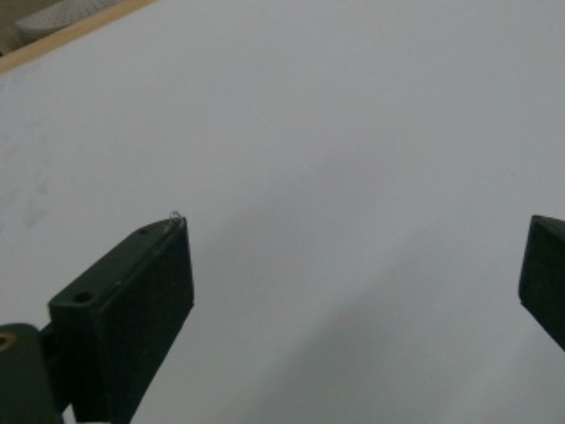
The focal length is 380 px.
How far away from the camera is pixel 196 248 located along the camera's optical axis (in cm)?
18.6

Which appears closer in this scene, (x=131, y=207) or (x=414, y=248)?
(x=414, y=248)

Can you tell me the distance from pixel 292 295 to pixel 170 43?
239 millimetres

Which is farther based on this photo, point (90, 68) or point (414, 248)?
point (90, 68)

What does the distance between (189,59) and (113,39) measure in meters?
0.088

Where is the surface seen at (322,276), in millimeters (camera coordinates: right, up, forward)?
(17, -27, 163)

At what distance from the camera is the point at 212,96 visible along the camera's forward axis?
0.832ft

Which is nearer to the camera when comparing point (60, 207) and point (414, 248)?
point (414, 248)

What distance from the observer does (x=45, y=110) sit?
285 mm

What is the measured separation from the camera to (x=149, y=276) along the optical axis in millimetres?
78

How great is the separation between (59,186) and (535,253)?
0.242 meters

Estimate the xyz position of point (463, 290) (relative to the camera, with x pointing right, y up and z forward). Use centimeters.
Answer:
(7.1, -3.1, 14.5)

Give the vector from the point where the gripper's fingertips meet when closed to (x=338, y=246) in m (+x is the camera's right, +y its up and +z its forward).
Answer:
(0.006, -0.008, 0.057)

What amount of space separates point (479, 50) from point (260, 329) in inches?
8.15

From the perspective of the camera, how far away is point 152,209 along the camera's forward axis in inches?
8.14

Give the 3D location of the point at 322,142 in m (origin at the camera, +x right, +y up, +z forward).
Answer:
(0.022, 0.038, 0.208)

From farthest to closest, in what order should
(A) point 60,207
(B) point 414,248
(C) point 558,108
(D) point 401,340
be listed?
(A) point 60,207, (C) point 558,108, (B) point 414,248, (D) point 401,340

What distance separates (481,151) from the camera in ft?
0.594

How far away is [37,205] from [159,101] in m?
0.096

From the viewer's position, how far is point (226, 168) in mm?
213

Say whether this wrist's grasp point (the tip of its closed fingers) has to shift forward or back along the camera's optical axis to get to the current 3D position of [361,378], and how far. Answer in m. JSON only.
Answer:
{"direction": "forward", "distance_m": 0.024}

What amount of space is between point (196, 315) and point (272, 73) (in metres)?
0.165

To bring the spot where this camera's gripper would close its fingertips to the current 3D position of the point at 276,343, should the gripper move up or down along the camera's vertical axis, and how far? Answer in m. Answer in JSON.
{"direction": "down", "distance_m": 0.044}

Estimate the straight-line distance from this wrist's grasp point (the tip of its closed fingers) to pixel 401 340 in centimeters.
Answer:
5.5

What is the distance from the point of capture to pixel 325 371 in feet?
0.460

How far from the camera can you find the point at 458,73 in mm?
216

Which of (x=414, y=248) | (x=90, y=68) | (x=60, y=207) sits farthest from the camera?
(x=90, y=68)
